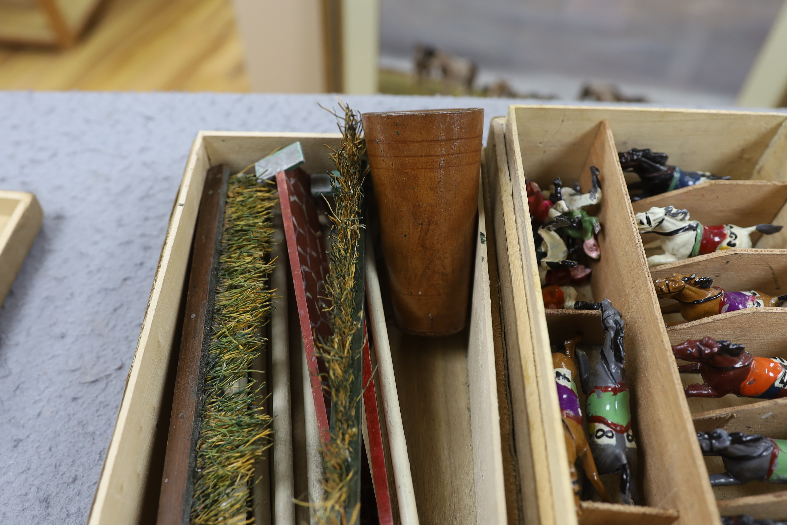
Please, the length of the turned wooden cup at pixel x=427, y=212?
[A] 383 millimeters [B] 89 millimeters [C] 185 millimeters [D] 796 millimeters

[B] 89 millimeters

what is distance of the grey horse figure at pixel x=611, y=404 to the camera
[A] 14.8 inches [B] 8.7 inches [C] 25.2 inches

[B] 8.7 inches

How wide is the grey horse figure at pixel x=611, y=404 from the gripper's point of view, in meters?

0.015 meters.

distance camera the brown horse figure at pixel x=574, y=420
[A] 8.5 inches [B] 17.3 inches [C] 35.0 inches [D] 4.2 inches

[A] 8.5 inches

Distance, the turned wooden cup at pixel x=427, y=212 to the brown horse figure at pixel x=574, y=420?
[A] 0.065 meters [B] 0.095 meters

[B] 0.095 meters

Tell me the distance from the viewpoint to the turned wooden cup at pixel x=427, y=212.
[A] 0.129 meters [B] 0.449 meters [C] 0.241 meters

[C] 0.241 meters

